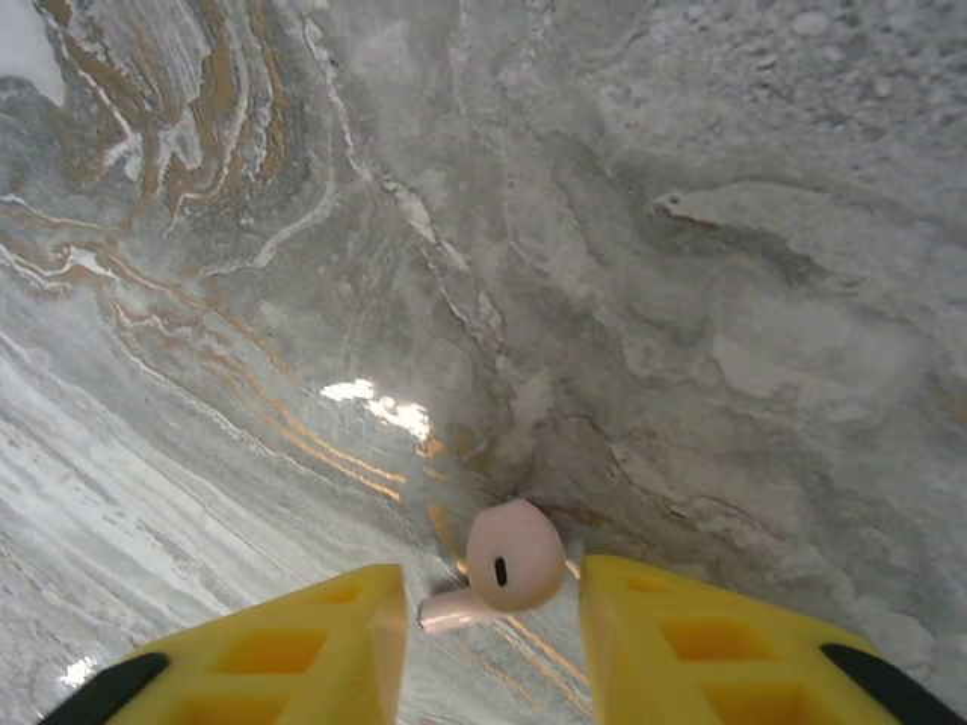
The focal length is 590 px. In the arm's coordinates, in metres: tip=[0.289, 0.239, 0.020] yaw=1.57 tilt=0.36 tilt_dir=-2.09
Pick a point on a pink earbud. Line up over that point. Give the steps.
Pink earbud: pixel (512, 558)
Spot straight below the gripper: (492, 586)
Gap right in the image: about 0.004 m
Gap up in the image: about 0.009 m
Image right, in the arm's axes = (cos(yaw), sin(yaw)) = (cos(1.57), sin(1.57)) = (0.001, 1.000)
Image up, in the arm's axes = (-sin(yaw), cos(yaw)) = (-1.000, 0.001)
Move = gap right * image right + gap up * image up = 0.004 * (0.001, 1.000) + 0.009 * (-1.000, 0.001) = (-0.009, 0.004) m
New position = tip + move = (0.289, 0.239) + (-0.009, 0.004) = (0.280, 0.243) m
Distance to move = sqrt((-0.009)^2 + 0.004^2) = 0.010 m
Lined up before moving (within 0.02 m)? 0.010 < 0.02, so yes
